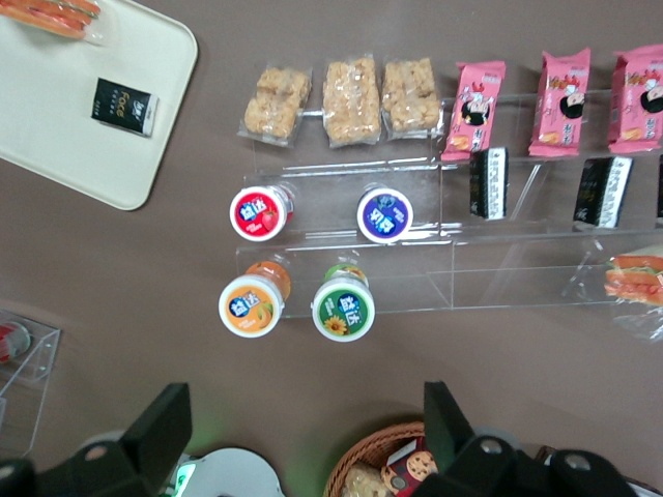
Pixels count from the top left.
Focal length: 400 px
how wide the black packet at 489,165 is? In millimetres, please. The black packet at 489,165: about 41mm.
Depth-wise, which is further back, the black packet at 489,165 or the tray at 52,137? That's the tray.
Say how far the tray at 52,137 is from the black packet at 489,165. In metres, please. 0.58m
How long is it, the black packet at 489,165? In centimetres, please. About 7cm, I think.
